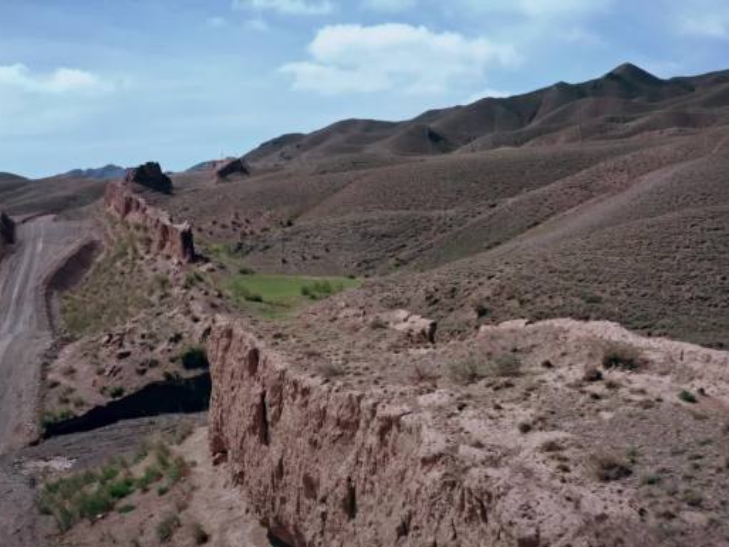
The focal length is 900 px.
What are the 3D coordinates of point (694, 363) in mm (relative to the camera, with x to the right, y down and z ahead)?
(4293, 1166, 11858)

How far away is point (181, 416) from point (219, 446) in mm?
9613

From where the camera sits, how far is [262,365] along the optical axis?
16532 millimetres

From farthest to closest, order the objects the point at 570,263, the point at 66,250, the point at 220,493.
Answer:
1. the point at 66,250
2. the point at 570,263
3. the point at 220,493

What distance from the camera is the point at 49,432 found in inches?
1144

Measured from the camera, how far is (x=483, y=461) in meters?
9.51

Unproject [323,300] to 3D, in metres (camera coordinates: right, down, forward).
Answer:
(-1.26, 0.82, 27.38)

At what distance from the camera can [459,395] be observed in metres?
12.0

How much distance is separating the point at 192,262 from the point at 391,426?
28.8m

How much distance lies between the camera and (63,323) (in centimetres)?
4057

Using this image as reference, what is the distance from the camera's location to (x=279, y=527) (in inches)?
601

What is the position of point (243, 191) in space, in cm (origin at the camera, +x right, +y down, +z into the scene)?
(-1033, -705, 7674)

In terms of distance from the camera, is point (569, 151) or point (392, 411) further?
point (569, 151)

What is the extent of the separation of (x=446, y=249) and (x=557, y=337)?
33951 millimetres

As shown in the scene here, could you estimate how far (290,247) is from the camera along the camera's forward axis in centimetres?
5533

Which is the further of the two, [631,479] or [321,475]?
[321,475]

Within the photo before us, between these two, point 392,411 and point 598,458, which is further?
point 392,411

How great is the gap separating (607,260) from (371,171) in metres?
52.8

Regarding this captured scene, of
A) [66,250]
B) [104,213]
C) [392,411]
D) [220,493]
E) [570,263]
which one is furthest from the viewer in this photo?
[104,213]

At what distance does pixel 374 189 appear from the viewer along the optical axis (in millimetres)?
69110

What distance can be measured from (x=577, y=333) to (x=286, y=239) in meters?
43.8

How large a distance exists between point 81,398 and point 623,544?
25716 millimetres

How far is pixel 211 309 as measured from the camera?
31830 mm
